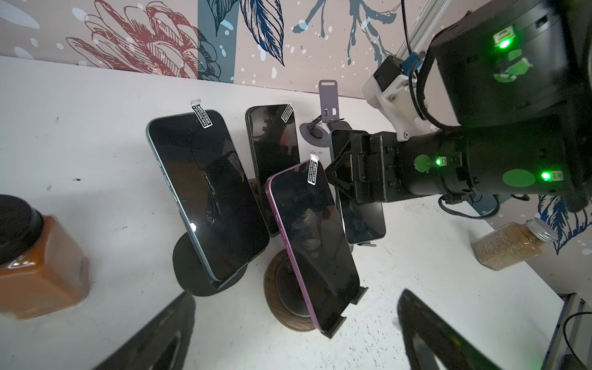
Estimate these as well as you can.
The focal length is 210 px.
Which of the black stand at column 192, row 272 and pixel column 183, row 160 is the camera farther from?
black stand at column 192, row 272
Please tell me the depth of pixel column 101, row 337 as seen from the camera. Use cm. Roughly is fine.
18
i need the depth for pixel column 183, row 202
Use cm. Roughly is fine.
18
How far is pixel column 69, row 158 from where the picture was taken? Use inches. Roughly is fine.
10
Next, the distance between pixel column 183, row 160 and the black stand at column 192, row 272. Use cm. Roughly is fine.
13
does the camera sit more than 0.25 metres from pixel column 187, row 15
yes
